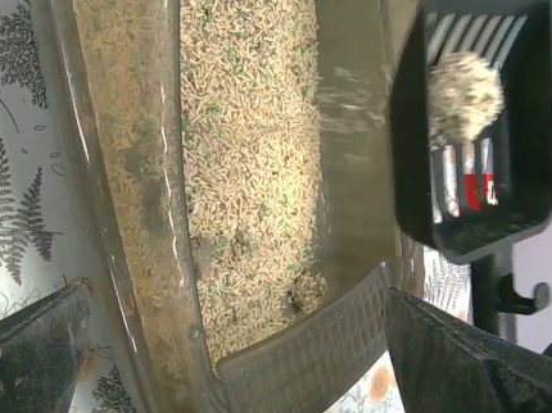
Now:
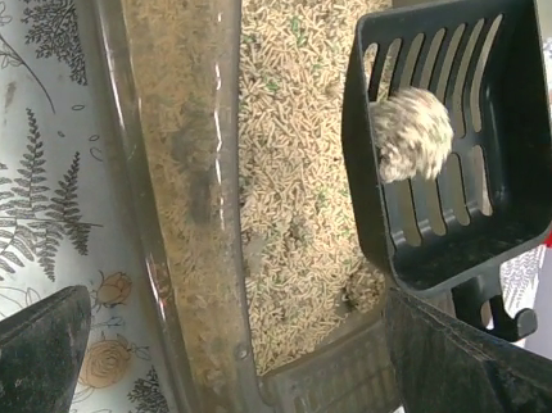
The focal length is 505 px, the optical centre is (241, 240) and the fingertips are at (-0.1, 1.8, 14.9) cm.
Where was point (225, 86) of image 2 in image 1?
[170, 107]
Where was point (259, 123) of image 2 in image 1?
[203, 140]
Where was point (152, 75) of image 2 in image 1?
[105, 97]
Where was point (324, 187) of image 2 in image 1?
[265, 198]
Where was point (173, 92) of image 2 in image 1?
[125, 113]
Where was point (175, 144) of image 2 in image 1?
[128, 158]
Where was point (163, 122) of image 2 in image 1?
[117, 139]
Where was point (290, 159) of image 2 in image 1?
[233, 172]
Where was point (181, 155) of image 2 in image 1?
[134, 168]
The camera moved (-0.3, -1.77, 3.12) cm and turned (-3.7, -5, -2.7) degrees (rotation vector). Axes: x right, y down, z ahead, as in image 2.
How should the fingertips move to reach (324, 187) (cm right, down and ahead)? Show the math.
In image 1: (265, 198)
Lens distortion: small
Corrected for the turn = (265, 198) rotated by (3.7, 5, 2.7) degrees = (313, 167)
Disparity in y = 167 - 187 = -20 px
Pixels from centre = 167 - 240 = -73 px
Depth = (focal length · move down - pixels from centre · move ahead) / disparity = (505 · (-1.77) - (-73) · 3.12) / (-20) = (-893.85 - (-227.76)) / (-20) = -666.09 / (-20) = 33.3 cm
Right of the camera = (x - centre x) · depth / focal length = (324 - 241) · 33.3 / 505 = 5.5 cm
Down from the camera = (y - centre y) · depth / focal length = (187 - 240) · 33.3 / 505 = -3.5 cm
From the fingertips = (right, down, depth) - fingertips = (5.5, -3.5, 33.3) - (-0.1, 1.8, 14.9) = (5.6, -5.3, 18.4) cm
Between the fingers? no
